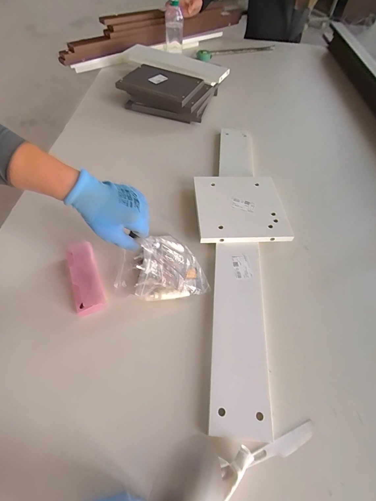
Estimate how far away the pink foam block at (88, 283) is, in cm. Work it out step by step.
Opposite edges: (76, 242), (93, 312)
Real span ≈ 14.5 cm
Apparent span = √((93 − 76)² + (312 − 242)²) = 72 px
Focal length ≈ 260 px
Distance from the camera = focal length × real span ÷ apparent span = 260 × 14.5 ÷ 72 = 52.4 cm
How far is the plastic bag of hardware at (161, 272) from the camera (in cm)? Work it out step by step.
Opposite edges: (114, 285), (209, 285)
Real span ≈ 18.4 cm
Apparent span = 209 − 114 = 95 px
Distance from the camera = focal length × real span ÷ apparent span = 260 × 18.4 ÷ 95 = 50.4 cm
